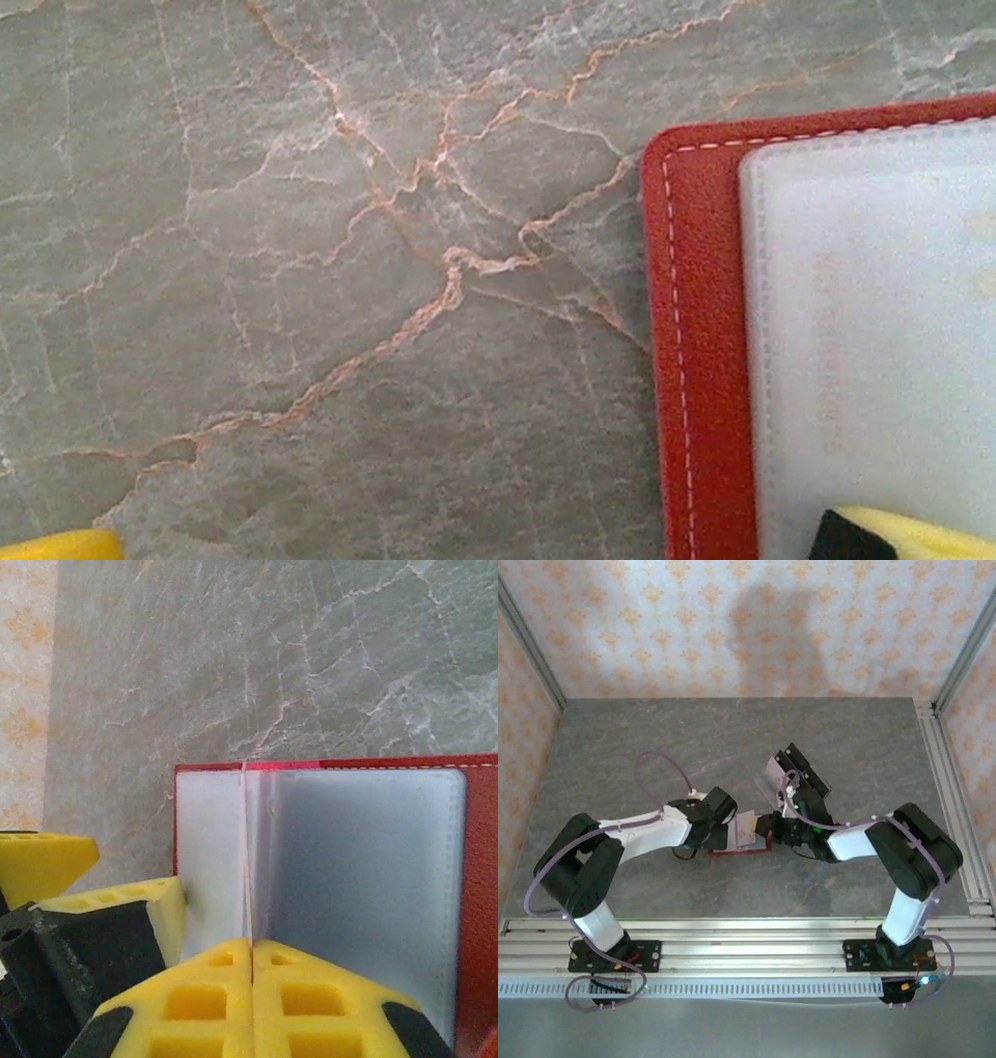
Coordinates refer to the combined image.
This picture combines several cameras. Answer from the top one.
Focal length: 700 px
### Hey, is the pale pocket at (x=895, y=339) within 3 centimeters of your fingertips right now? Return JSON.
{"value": false}

